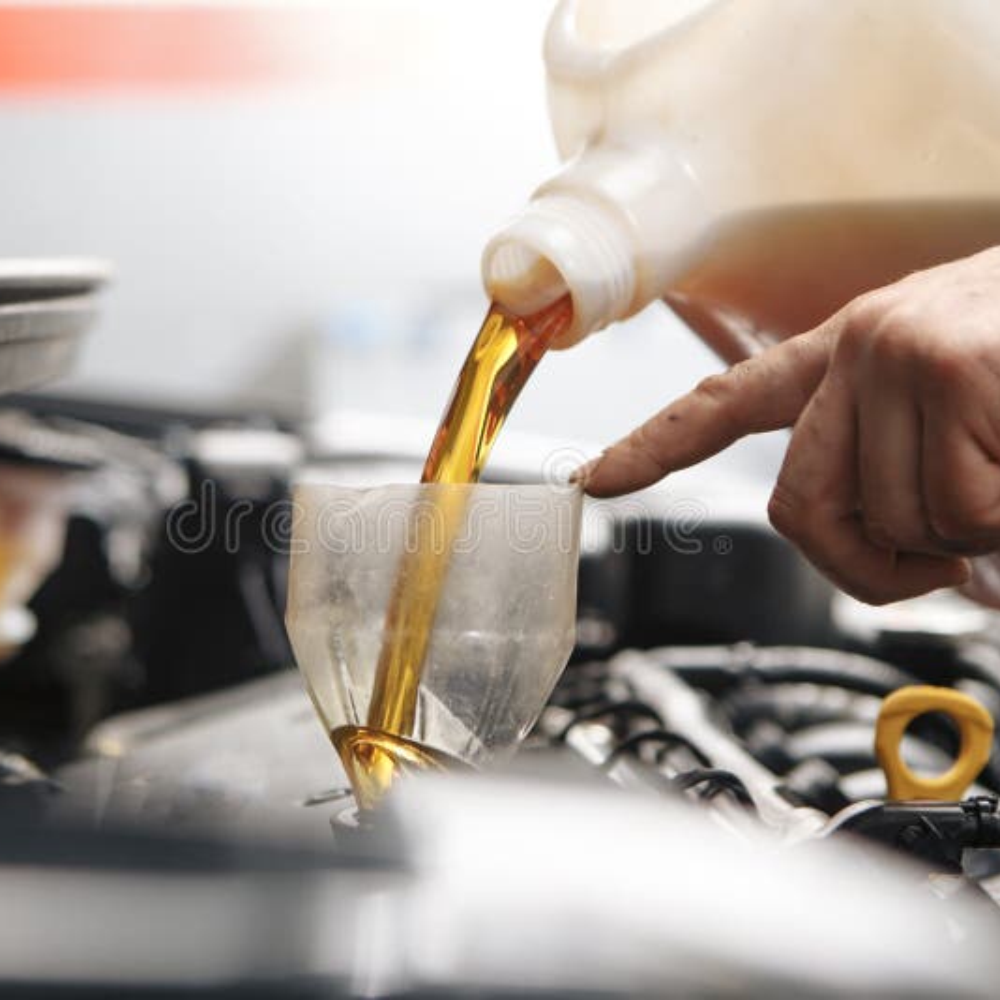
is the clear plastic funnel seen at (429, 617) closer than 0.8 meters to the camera Yes
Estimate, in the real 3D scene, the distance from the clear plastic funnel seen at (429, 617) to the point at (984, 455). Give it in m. 0.177
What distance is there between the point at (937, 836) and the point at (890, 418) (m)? 0.132
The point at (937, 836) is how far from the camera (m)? 0.544
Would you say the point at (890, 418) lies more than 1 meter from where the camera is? No
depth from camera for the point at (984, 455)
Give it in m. 0.519
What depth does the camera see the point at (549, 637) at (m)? 0.565
